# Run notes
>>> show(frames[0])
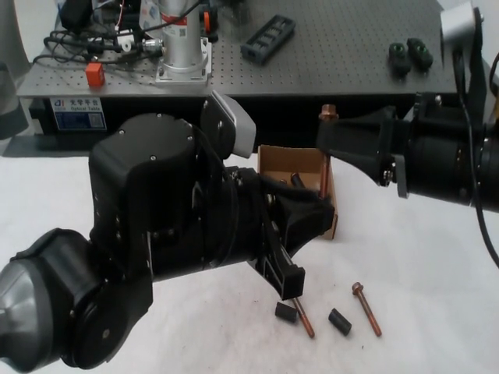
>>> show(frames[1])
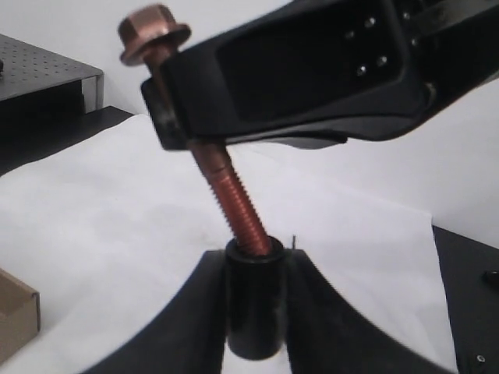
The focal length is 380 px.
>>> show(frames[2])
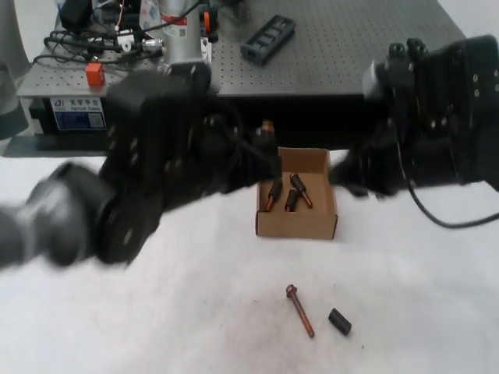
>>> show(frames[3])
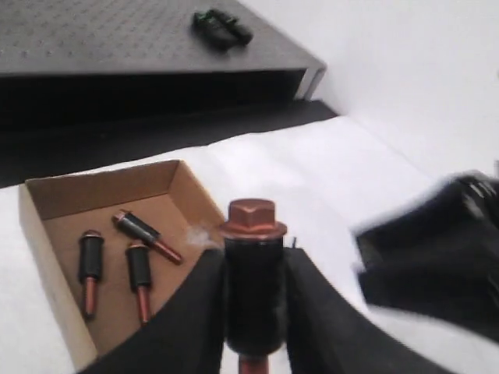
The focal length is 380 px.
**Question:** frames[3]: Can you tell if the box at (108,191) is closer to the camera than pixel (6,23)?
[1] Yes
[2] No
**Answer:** 1

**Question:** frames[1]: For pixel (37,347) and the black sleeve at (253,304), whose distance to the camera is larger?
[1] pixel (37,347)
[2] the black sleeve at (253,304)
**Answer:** 1

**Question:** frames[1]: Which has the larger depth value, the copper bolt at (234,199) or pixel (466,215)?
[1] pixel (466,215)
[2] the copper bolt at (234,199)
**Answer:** 1

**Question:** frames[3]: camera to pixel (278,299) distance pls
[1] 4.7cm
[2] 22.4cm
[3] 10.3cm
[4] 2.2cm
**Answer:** 3

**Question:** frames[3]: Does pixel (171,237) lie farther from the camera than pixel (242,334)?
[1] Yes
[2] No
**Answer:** 1

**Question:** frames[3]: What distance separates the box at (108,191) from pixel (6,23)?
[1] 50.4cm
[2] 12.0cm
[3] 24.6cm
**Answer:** 3

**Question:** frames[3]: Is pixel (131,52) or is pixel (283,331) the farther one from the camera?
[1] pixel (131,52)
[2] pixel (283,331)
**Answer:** 1

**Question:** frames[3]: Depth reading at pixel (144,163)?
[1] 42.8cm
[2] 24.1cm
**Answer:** 1

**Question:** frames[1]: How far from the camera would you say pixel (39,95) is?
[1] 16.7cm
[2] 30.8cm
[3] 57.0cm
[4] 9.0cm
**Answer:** 3

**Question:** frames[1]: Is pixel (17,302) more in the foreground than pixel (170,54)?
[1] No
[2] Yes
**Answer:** 1

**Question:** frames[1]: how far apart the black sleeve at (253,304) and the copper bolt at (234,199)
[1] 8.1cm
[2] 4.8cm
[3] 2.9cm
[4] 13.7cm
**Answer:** 3

